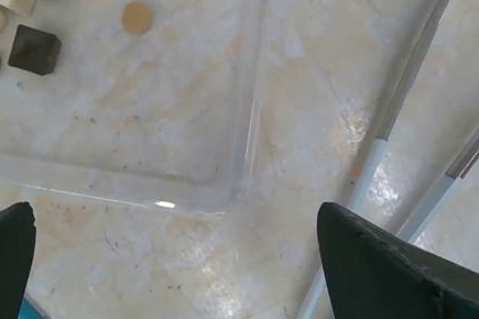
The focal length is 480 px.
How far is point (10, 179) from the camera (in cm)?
31.7
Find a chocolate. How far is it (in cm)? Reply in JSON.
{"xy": [37, 44], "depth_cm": 29.6}
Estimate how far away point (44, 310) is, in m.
0.311
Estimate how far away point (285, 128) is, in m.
0.290
